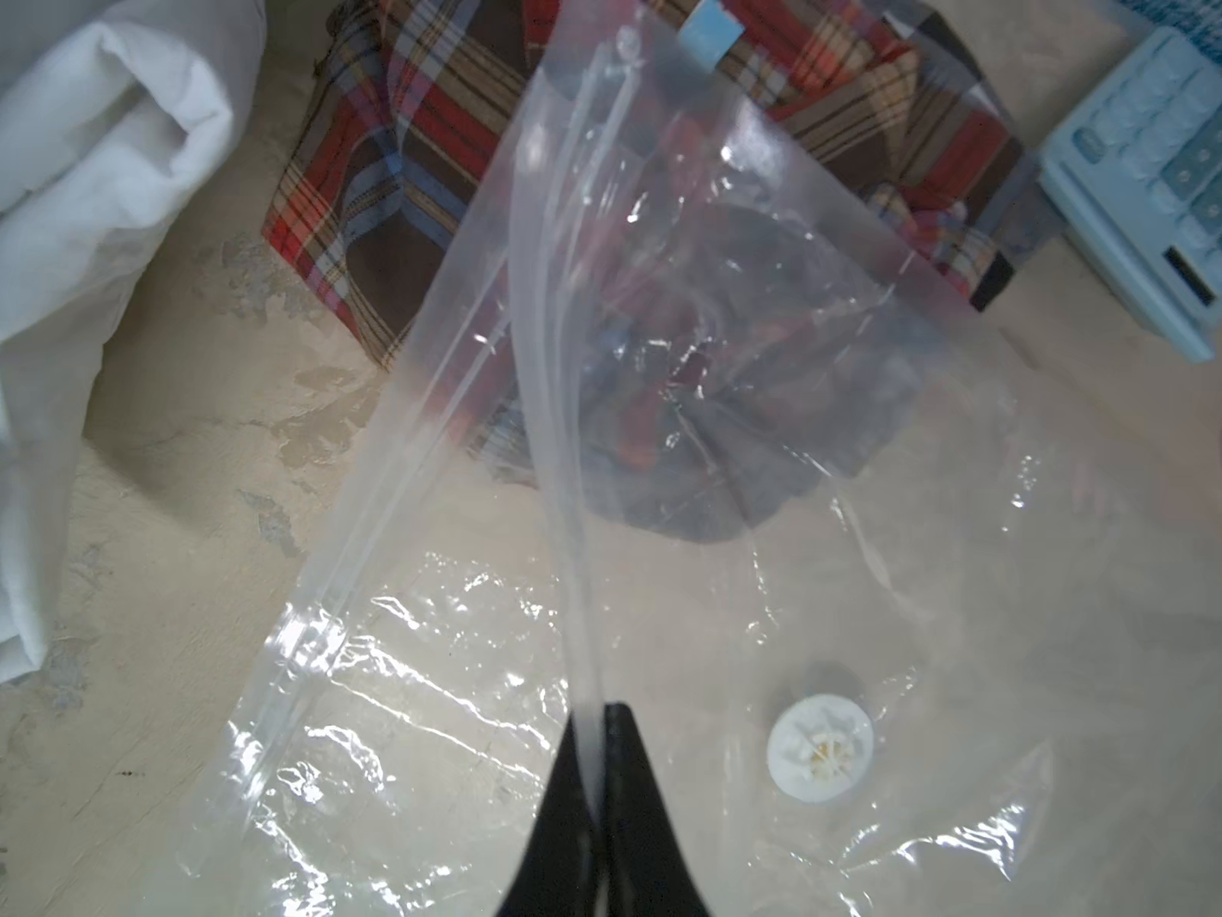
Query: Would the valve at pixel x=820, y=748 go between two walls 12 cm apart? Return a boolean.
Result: True
